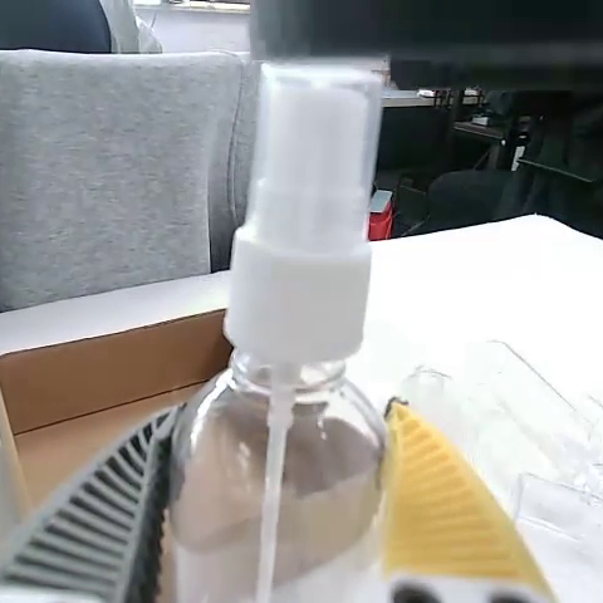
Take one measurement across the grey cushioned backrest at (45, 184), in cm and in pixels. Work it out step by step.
Real size ≈ 19.6 cm
Endpoints: (45, 53), (45, 302)
Apparent size = 302 − 53 = 249 px
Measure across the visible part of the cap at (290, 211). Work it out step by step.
Real size ≈ 1.8 cm
Endpoints: (248, 207), (366, 220)
Apparent size = √((366 − 248)² + (220 − 207)²) = 119 px
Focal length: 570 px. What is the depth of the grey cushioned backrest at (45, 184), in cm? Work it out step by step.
Depth = focal length × real size ÷ apparent size = 570 × 19.6 ÷ 249 = 44.9 cm
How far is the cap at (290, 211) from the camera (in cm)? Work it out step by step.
Depth = focal length × real size ÷ apparent size = 570 × 1.8 ÷ 119 = 8.6 cm
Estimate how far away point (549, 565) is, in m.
0.25
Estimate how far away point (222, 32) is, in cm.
241.2
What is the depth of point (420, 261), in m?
0.55
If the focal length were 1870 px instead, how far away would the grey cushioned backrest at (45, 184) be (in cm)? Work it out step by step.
Depth = focal length × real size ÷ apparent size = 1870 × 19.6 ÷ 249 = 147.2 cm
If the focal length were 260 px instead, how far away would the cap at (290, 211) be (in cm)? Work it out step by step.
Depth = focal length × real size ÷ apparent size = 260 × 1.8 ÷ 119 = 3.9 cm
